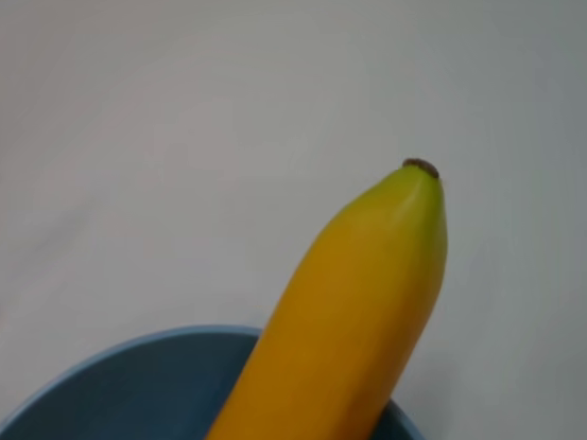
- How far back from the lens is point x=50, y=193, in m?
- Around 0.362 metres.
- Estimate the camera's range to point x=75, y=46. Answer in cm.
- Around 46.1 centimetres.
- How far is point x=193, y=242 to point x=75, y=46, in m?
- Around 0.219 metres.
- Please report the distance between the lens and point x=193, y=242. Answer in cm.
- Around 32.4 centimetres.
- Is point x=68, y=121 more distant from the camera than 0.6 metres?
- No.
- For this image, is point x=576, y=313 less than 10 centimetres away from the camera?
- No.
